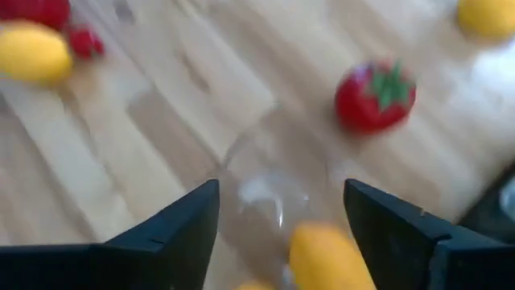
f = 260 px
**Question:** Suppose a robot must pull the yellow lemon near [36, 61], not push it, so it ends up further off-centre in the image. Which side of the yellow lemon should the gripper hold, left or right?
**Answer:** left

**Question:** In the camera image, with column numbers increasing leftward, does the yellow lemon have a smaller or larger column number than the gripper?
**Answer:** larger

